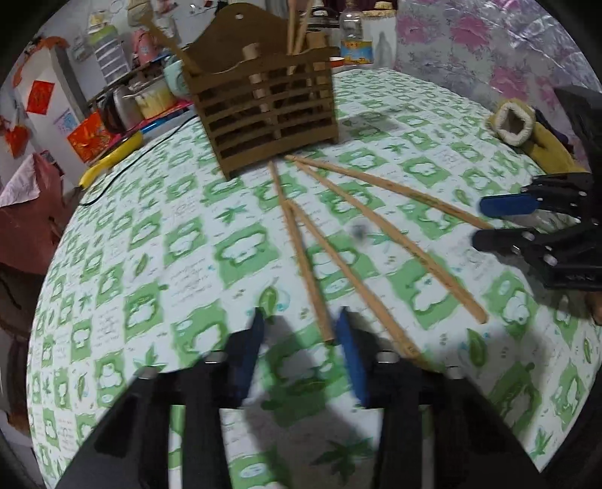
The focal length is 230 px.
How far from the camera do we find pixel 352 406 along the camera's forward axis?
0.10 meters

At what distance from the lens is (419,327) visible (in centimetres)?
11.4

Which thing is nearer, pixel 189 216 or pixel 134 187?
pixel 189 216

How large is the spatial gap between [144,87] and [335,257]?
97.6cm

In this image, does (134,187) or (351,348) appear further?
(134,187)

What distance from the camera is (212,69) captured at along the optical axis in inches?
5.89

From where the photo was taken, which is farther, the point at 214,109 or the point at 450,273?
the point at 214,109

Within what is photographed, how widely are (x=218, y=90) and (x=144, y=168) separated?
252mm

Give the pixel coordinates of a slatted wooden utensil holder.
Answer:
(269, 113)

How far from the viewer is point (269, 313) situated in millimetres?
133

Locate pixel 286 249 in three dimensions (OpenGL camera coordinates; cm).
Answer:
(-1.1, 0.5, -16.0)

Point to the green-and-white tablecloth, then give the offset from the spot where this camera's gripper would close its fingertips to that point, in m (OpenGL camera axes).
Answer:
(158, 241), offset (-0.135, 0.049, -0.057)

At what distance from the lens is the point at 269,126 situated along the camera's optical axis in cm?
20.7

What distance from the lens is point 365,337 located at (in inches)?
3.60

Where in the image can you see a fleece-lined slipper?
[514,122]

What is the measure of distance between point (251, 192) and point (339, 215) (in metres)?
0.09

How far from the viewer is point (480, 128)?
0.831 ft

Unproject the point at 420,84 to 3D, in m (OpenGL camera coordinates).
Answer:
(0.309, 0.450, -0.421)

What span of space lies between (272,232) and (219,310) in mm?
69

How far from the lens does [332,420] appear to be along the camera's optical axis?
0.300ft
